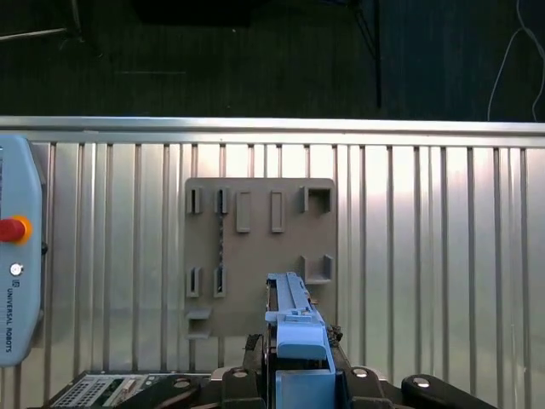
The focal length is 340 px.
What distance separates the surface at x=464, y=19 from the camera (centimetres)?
133.8 cm
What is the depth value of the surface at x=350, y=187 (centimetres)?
48.0 cm
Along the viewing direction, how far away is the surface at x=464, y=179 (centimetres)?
48.5 cm
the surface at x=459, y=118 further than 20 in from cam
yes
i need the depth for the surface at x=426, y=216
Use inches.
19.0 in
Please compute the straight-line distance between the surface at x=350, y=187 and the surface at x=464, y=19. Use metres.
1.308 m
